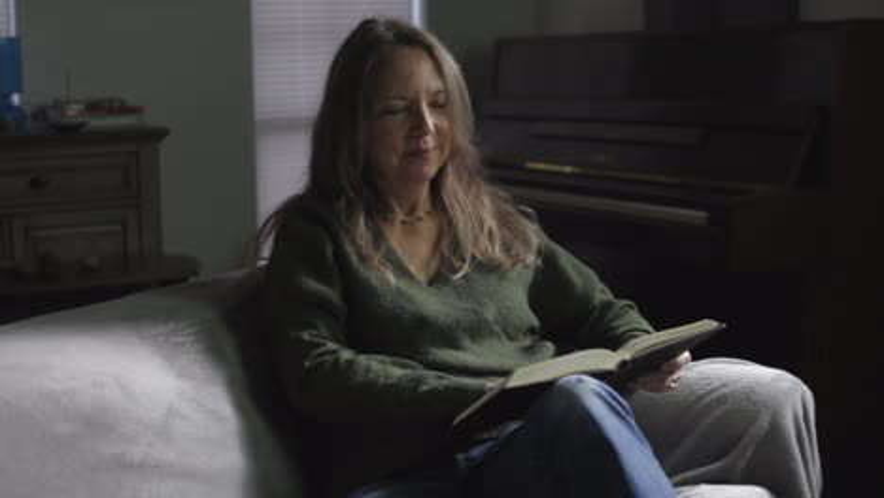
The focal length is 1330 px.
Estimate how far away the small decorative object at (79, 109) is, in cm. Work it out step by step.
Edges: (29, 109), (144, 109)
Actual span: about 33.8 cm
Span in pixels = 144 - 29 = 115 px
Distance = focal length * actual span / span in pixels = 1330 * 33.8 / 115 = 390.9 cm
